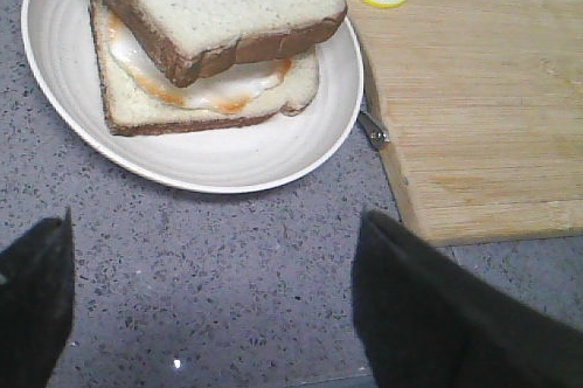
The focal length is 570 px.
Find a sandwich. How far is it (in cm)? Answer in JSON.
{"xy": [209, 21], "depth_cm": 28.5}
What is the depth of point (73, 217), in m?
0.275
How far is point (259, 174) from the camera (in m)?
0.305
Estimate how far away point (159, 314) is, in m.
0.263
